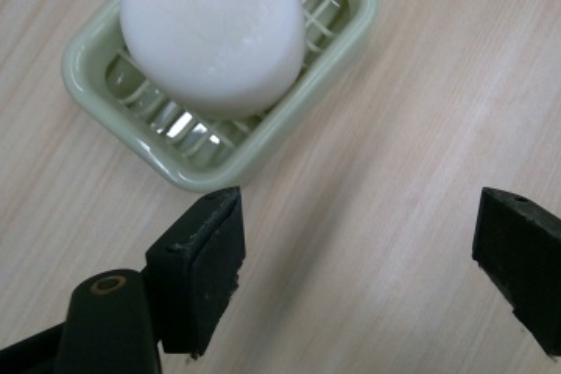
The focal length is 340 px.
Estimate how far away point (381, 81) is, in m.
0.17
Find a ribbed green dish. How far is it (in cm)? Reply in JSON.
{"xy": [234, 159], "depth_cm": 13.8}
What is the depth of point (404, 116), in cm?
17.5
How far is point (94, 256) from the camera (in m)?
0.16
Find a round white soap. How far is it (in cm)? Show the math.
Pixel: (212, 50)
Edges: (134, 59), (303, 59)
Size in pixels = 303 − 134 = 169 px
Actual size ≈ 5.9 cm
Distance from the camera = focal length × actual size / size in pixels = 340 × 5.9 / 169 = 11.9 cm
